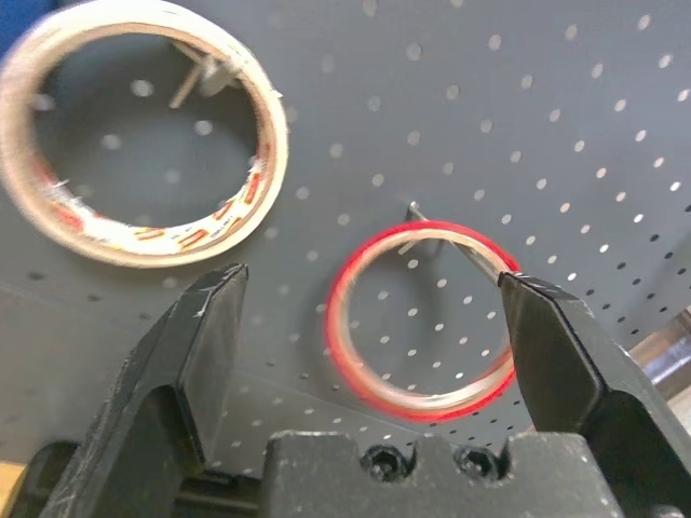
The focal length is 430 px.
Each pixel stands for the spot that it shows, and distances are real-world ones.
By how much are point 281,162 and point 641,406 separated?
0.449 ft

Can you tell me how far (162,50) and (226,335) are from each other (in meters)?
0.108

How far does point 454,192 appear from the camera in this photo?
0.217m

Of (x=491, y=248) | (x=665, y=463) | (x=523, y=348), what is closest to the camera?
(x=665, y=463)

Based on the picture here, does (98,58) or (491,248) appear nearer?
(98,58)

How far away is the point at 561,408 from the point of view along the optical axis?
8.8 centimetres

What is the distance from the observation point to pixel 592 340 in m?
0.086

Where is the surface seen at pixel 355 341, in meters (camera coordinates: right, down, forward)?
(0.010, 0.051, 0.255)

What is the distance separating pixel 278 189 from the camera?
0.176 m

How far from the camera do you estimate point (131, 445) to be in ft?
0.220

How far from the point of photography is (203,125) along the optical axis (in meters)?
0.167

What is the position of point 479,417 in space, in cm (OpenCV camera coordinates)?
(10.8, 12.4, 32.8)

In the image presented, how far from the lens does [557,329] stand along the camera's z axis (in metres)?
0.092

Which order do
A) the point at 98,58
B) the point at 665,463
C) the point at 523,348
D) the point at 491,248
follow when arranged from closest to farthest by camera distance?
the point at 665,463, the point at 523,348, the point at 98,58, the point at 491,248

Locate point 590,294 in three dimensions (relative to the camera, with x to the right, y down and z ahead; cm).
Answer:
(16.6, 2.6, 28.2)

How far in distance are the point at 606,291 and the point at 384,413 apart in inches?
6.69

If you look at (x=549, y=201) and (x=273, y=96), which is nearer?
(x=273, y=96)

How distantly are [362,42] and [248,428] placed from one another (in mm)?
230

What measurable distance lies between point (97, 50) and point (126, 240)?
67 millimetres

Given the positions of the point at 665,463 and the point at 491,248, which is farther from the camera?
the point at 491,248

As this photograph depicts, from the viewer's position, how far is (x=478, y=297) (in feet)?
0.849

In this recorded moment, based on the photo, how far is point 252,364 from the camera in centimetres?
24.4

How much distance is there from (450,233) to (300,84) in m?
0.090
